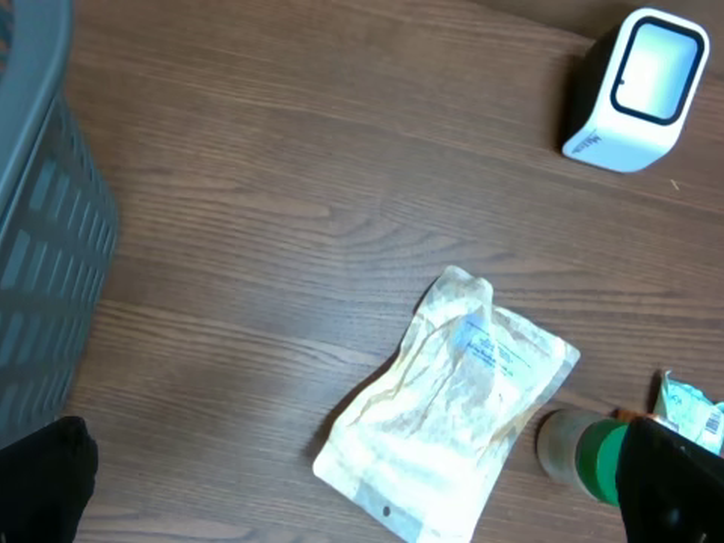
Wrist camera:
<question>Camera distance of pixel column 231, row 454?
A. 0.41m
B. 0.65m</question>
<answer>A</answer>
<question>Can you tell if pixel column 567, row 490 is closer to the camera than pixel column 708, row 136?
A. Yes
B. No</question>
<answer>A</answer>
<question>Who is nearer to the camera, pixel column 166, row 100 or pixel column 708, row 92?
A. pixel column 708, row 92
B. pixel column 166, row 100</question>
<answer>B</answer>
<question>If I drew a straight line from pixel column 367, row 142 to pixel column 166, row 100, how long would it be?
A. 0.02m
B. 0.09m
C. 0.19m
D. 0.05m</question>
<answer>C</answer>
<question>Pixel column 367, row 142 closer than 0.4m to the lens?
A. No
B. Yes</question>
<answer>A</answer>
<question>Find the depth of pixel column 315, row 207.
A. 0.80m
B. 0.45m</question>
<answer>B</answer>
